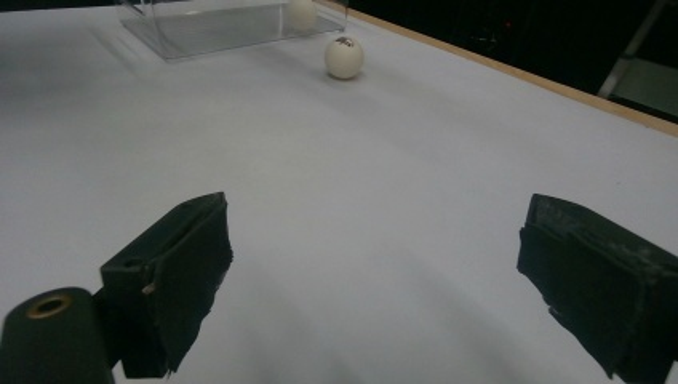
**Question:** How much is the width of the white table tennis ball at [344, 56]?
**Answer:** ~4 cm.

